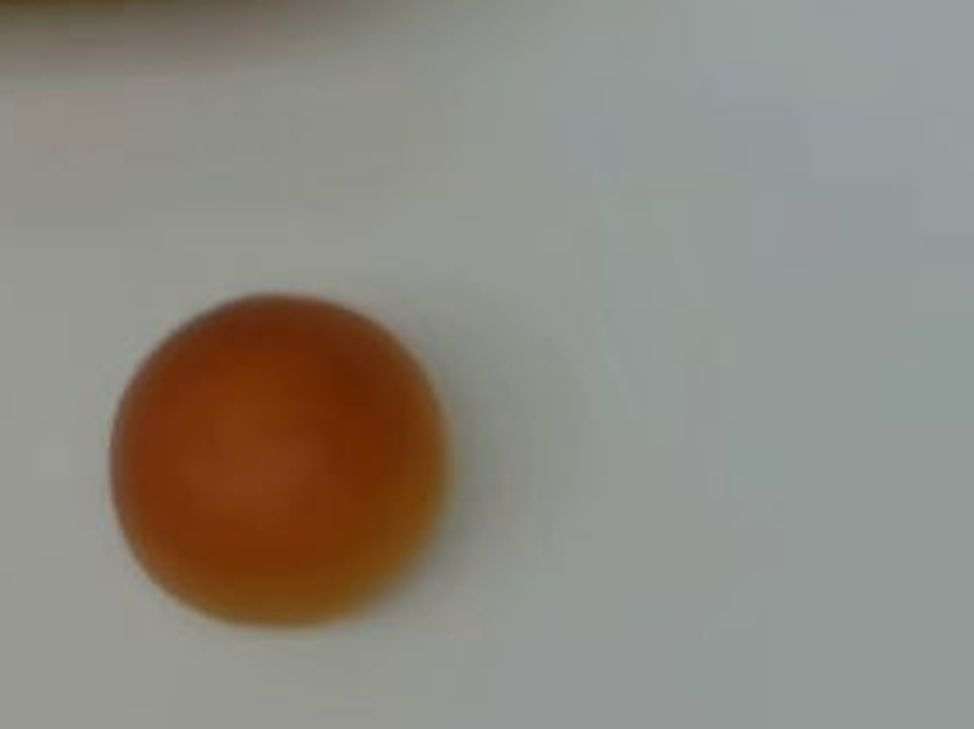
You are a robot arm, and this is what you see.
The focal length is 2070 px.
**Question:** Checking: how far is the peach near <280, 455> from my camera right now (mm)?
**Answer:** Depth: 380mm.

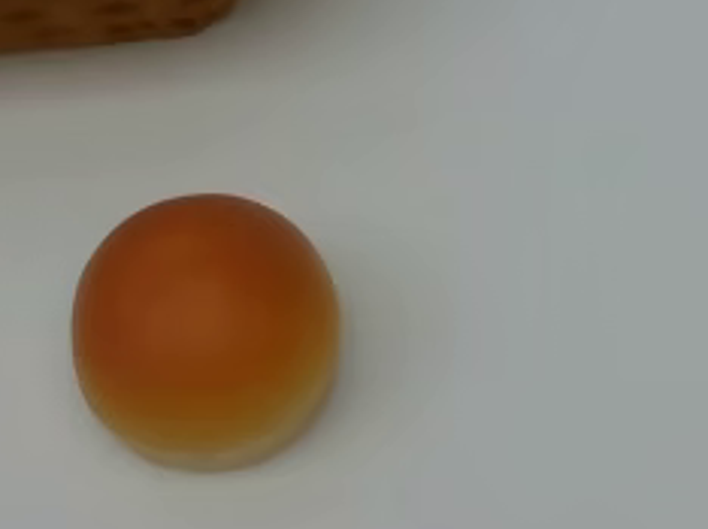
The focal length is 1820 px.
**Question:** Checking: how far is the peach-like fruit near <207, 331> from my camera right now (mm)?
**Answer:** Depth: 416mm.

